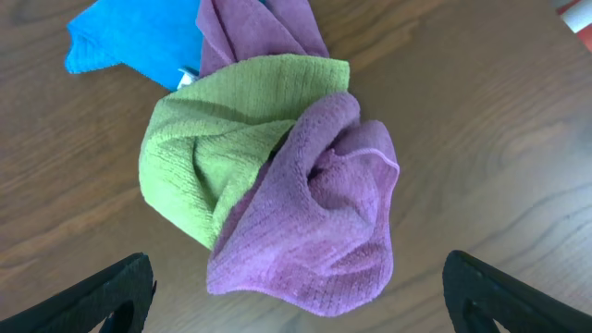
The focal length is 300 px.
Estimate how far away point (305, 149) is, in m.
0.198
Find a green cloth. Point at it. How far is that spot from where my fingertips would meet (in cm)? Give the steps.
Where the fingertips would meet: pixel (292, 275), depth ≈ 9.5 cm
Green cloth: pixel (223, 121), depth ≈ 25.0 cm
Forward = object depth - fingertip depth = 25.0 - 9.5 = 15.5 cm
Right of the fingertips ≈ -5.8 cm
Down from the fingertips ≈ -7.1 cm
Total distance = sqrt(forward^2 + right^2 + down^2) = sqrt(15.5^2 + (-5.8)^2 + (-7.1)^2) = 18.0 cm
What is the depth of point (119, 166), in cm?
31.0
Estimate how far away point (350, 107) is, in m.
0.240
